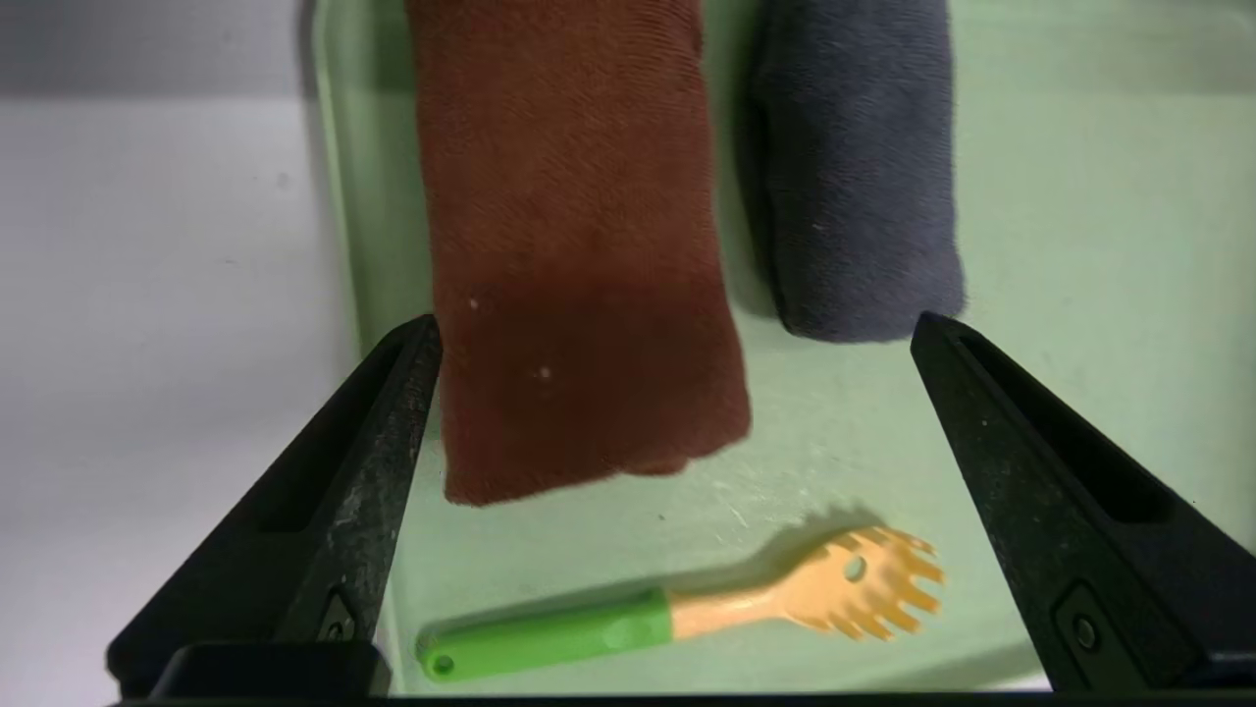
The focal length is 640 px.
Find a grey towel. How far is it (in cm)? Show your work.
Pixel: (852, 72)
Edges: (767, 173), (952, 163)
Size in the image = √((952 - 767)² + (173 - 163)²) = 185 px
True size ≈ 5.1 cm
Depth = focal length × true size / size in the image = 640 × 5.1 / 185 = 17.6 cm
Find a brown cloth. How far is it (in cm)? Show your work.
Pixel: (595, 371)
Edges: (432, 253), (713, 231)
Size in the image = √((713 - 432)² + (253 - 231)²) = 282 px
True size ≈ 6.8 cm
Depth = focal length × true size / size in the image = 640 × 6.8 / 282 = 15.4 cm
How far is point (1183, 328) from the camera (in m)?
0.271
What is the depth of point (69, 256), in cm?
16.8
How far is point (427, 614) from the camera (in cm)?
19.6
